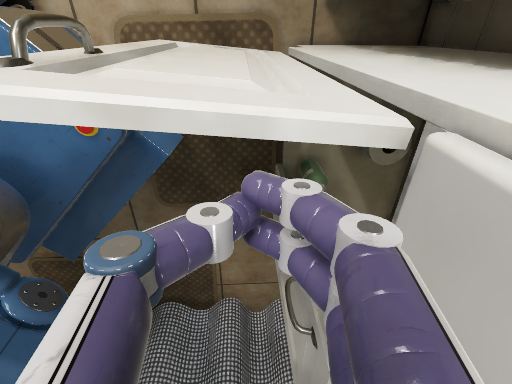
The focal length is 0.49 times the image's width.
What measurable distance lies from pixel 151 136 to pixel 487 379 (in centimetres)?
67.1

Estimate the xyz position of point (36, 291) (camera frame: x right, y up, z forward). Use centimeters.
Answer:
(-31.5, -14.3, 37.8)

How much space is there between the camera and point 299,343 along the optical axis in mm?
479

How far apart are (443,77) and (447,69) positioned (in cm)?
6.8

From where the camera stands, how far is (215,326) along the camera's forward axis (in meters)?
1.08

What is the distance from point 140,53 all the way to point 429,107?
35.3 centimetres

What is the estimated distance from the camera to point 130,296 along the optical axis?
6.6 centimetres

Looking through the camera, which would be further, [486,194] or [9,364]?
[9,364]

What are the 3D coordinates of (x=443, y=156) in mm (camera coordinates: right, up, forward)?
(90, 17, 127)

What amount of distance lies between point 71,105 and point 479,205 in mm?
193

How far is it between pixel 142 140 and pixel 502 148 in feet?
2.14

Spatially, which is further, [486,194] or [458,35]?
[458,35]

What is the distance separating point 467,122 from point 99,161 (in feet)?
2.10

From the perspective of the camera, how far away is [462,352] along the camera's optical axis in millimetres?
44

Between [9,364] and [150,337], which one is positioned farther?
[150,337]

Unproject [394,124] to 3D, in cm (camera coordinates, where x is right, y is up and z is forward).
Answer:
(7.8, 3.8, 14.8)

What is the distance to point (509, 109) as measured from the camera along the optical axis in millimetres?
130

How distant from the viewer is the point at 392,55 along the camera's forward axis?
424 mm

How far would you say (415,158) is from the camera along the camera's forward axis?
17.5 centimetres

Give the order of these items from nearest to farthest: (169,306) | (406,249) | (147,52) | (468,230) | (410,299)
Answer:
(410,299) < (468,230) < (406,249) < (147,52) < (169,306)

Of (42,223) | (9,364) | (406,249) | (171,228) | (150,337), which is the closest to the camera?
(171,228)

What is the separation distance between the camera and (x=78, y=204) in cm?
71.3

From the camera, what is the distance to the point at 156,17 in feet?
2.18
